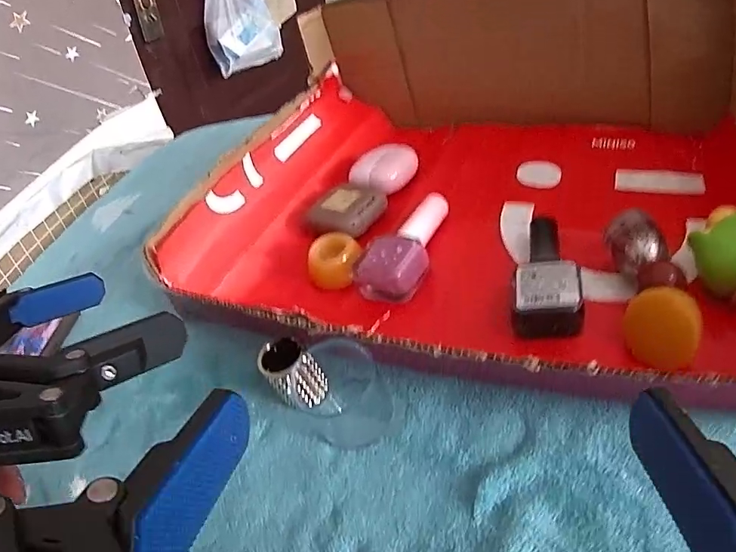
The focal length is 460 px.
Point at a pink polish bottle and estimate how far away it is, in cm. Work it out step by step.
Pixel: (392, 269)
Endpoints: (386, 235), (429, 262)
Span in pixels = √((429 − 386)² + (262 − 235)²) = 51 px
Real span ≈ 2.9 cm
Distance from the camera = focal length × real span / span in pixels = 460 × 2.9 / 51 = 26.2 cm
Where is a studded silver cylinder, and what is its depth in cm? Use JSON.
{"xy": [291, 371], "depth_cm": 19.5}
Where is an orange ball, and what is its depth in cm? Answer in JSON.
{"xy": [664, 327], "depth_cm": 17.6}
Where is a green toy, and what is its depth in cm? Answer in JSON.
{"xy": [731, 248], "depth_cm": 19.3}
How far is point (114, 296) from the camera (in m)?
0.32
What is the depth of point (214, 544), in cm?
16.1
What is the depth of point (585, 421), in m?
0.18
